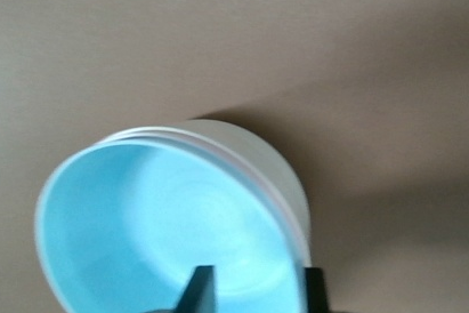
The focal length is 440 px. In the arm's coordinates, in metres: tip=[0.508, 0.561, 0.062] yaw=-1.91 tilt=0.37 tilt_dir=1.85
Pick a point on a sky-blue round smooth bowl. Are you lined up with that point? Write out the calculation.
Sky-blue round smooth bowl: at (135, 211)
Going straight down, the gripper lands at: (304, 212)
Offset right in the picture ≈ -0.083 m
Offset up in the picture ≈ 0.000 m
Picture right, in the arm's axes = (cos(yaw), sin(yaw)) = (cos(-1.91), sin(-1.91)) = (-0.333, -0.943)
Picture up, in the arm's axes = (-sin(yaw), cos(yaw)) = (0.943, -0.333)
Move = offset right × picture right + offset up × picture up = -0.083 × (-0.333, -0.943) + 0.000 × (0.943, -0.333) = (0.028, 0.078) m
Target = tip + move = (0.508, 0.561) + (0.028, 0.078) = (0.536, 0.639) m
Length of the move = √(0.028² + 0.078²) = 0.083 m
Lined up (within 0.02 m)? 0.083 ≥ 0.02, so no
